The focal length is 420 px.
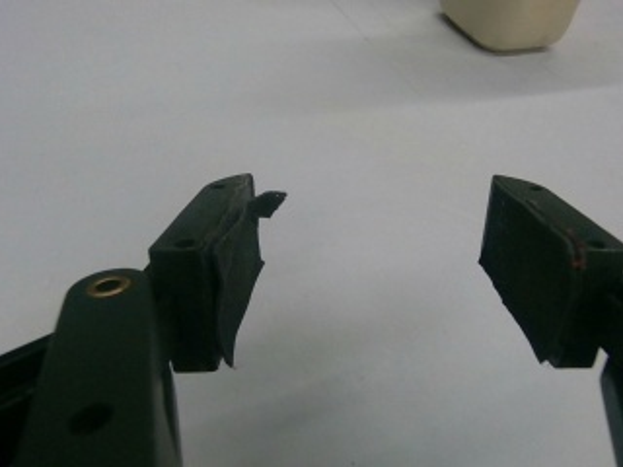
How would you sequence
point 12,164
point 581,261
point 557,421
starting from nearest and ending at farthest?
point 581,261 < point 557,421 < point 12,164

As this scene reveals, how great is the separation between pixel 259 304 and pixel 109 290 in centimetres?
7.2

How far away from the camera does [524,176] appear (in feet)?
0.678

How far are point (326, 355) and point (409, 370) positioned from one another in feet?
0.091

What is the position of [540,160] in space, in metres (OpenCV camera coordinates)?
(0.123, -0.039, 0.217)

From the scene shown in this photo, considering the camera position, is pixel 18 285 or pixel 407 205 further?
pixel 407 205

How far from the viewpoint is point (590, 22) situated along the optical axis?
35.9cm

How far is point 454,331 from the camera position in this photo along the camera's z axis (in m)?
0.145

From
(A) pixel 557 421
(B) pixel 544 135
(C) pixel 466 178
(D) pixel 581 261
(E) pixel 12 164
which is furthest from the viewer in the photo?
(B) pixel 544 135

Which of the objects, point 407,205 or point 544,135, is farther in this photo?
point 544,135

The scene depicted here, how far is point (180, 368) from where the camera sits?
0.277ft

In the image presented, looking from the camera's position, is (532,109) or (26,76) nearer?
(26,76)

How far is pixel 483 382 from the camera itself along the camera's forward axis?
13.4 centimetres

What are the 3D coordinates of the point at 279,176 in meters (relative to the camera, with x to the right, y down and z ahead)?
(-0.014, -0.025, 0.187)

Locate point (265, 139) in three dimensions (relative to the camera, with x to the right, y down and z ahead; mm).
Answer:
(-21, -45, 203)

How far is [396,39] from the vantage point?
289 mm

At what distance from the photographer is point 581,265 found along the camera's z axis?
73 mm

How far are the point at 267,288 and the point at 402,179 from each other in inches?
3.37

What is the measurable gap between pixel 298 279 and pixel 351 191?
0.053 meters

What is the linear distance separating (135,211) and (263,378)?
0.271 ft

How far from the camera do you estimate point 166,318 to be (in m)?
0.080

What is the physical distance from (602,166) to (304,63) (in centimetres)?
18.1

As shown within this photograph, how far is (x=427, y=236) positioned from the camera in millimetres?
173
